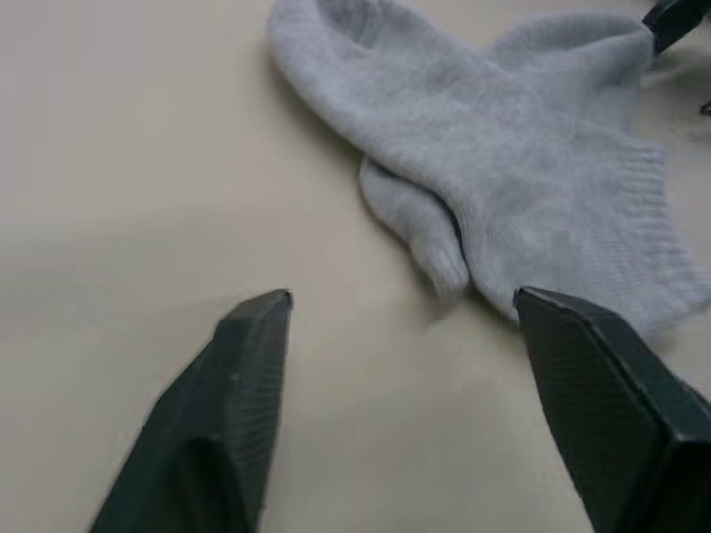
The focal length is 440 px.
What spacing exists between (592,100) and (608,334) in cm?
14.7

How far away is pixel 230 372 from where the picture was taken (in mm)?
64

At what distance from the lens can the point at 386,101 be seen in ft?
0.454

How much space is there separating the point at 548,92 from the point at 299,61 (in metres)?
0.095

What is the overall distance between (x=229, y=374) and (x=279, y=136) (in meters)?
0.108

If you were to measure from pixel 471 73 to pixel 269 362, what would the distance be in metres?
0.127

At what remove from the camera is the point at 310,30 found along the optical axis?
151 millimetres

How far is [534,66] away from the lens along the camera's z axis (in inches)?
6.91

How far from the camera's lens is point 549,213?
134mm

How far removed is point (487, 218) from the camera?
0.120 meters

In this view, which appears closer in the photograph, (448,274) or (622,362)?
(622,362)

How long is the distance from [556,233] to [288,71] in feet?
0.333

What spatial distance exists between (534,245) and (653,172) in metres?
0.070

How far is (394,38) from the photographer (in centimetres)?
15.6

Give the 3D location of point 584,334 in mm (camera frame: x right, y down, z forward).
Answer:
(37, 11, 70)

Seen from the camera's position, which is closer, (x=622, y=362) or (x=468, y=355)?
(x=622, y=362)

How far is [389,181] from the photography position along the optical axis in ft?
0.444

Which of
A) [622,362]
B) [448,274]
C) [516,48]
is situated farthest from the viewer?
[516,48]

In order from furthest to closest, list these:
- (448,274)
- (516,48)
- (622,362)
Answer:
1. (516,48)
2. (448,274)
3. (622,362)

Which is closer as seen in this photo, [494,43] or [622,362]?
[622,362]

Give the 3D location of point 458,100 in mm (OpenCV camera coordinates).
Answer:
(34, -55, 146)

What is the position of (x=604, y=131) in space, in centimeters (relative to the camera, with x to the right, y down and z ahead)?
(9.6, -5.2, 16.7)

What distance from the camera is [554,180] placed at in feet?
0.467
